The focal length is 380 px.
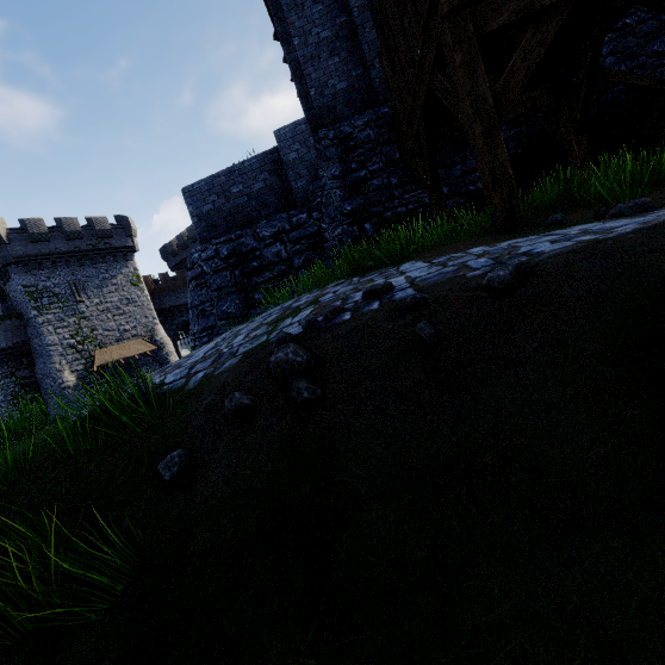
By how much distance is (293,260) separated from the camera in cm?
1075

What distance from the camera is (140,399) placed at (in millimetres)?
3165

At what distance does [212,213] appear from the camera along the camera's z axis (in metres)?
11.8

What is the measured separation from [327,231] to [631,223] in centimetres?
838

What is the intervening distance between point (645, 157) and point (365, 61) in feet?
28.4

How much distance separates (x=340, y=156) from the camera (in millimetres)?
11125

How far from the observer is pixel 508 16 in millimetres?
4825

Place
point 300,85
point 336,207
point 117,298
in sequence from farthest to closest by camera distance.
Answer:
1. point 117,298
2. point 300,85
3. point 336,207

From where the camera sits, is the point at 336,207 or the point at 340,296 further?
the point at 336,207

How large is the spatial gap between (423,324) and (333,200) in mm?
9172

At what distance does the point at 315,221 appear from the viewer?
10862 mm

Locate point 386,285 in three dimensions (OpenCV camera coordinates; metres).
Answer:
(0.47, -0.41, 3.36)

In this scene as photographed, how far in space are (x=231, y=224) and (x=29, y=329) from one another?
27010mm

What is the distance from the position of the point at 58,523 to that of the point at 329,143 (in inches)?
433

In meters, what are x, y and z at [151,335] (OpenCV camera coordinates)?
(-17.24, 0.28, 35.61)

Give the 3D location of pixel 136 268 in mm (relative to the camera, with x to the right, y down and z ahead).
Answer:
(-18759, -6100, 35917)

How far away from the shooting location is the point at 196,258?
433 inches

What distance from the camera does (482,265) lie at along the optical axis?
3102 millimetres

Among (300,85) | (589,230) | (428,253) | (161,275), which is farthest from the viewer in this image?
(161,275)

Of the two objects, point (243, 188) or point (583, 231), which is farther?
point (243, 188)

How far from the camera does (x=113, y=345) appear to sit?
3277 cm

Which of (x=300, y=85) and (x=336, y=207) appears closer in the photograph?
(x=336, y=207)

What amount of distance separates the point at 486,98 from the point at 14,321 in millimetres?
36288
